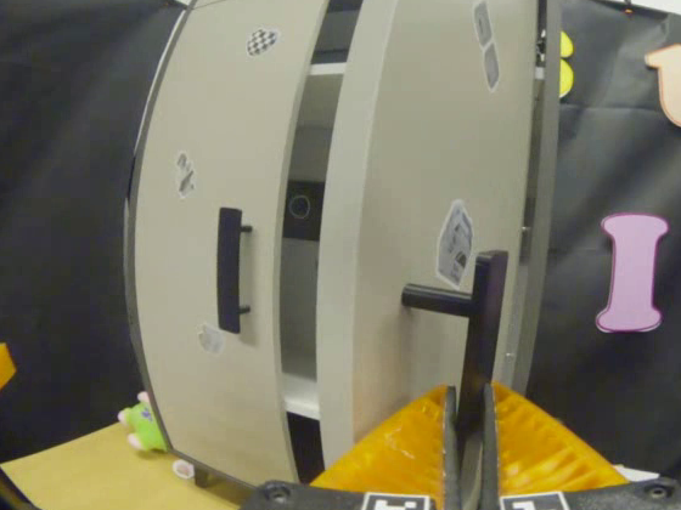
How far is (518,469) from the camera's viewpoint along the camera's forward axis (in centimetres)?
7.7

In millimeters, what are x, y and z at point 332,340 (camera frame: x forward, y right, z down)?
(121, -4, 30)

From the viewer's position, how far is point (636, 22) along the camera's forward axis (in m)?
0.639

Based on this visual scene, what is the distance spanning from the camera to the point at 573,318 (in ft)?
2.554

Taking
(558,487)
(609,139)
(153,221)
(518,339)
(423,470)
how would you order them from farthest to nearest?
(609,139) > (153,221) > (518,339) > (423,470) > (558,487)

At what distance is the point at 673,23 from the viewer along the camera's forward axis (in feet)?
1.902

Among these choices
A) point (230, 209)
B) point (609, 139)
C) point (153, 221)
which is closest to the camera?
point (230, 209)

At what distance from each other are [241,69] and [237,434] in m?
0.542

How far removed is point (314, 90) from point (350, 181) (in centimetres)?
41.2

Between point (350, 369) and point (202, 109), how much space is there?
45.6 cm

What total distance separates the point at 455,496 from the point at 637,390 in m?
1.001

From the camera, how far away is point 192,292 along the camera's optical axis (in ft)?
1.552

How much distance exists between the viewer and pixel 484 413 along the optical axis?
4.36 inches

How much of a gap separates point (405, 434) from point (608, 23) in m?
1.164

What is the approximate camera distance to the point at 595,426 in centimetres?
76.2

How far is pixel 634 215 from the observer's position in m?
0.698

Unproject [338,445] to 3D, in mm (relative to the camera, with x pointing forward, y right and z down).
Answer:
(125, -6, 76)

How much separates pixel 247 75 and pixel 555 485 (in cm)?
50.3

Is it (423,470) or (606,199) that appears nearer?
(423,470)

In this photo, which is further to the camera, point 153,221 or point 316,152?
point 316,152

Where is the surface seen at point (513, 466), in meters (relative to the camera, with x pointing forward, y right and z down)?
(0.078, 0.039, 0.063)

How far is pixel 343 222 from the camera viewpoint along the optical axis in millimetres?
116
